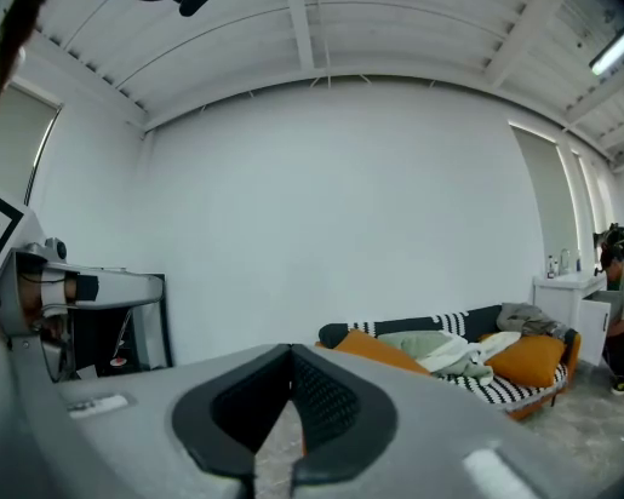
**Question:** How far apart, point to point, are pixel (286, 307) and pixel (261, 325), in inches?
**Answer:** That's roughly 9.1 inches.

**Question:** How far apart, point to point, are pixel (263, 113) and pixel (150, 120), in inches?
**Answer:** That's roughly 50.2 inches.

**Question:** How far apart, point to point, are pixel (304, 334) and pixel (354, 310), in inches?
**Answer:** That's roughly 14.6 inches.

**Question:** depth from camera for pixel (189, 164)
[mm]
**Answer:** Pixel (189, 164) sits about 1358 millimetres away.

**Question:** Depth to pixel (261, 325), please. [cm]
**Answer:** 119.5 centimetres, roughly.

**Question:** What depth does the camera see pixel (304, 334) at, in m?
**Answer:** Its depth is about 1.175 metres.

